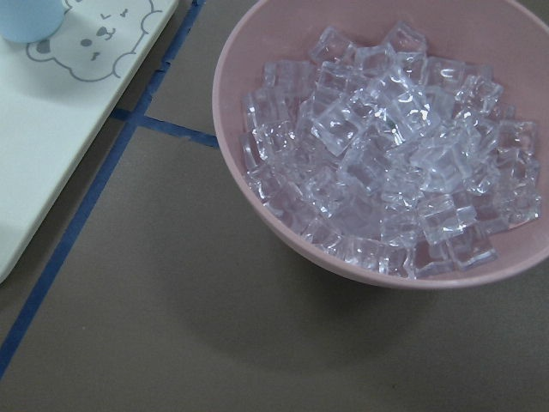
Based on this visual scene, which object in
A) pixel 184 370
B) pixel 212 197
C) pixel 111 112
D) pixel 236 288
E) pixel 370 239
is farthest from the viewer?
pixel 111 112

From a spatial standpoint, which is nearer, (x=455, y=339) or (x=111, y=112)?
(x=455, y=339)

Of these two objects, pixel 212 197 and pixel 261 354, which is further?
pixel 212 197

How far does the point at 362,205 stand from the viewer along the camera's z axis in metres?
0.225

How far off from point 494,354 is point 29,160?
0.344 meters

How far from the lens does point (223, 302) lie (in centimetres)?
25.9

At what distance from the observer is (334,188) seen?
0.748 feet

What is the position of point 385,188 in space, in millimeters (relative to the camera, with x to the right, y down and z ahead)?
(64, -12, 232)

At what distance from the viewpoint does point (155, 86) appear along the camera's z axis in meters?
0.324

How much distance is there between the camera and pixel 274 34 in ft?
0.819

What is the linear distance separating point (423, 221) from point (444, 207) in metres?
0.016

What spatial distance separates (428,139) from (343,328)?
0.427 feet

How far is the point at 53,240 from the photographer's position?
0.891ft

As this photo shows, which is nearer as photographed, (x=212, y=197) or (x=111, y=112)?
(x=212, y=197)

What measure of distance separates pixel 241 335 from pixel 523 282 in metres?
0.194

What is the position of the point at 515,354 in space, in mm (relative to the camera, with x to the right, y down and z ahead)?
(153, 93, 252)

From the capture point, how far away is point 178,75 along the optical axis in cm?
32.9

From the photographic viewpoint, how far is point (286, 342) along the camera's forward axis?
25.1 cm

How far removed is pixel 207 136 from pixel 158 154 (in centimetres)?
3.9

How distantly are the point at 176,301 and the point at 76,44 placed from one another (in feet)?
0.775

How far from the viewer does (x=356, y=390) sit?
9.48 inches

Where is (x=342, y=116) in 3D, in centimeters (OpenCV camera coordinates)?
(4.3, -5.8, 25.3)

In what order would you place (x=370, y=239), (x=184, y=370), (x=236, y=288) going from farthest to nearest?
(x=236, y=288) → (x=184, y=370) → (x=370, y=239)
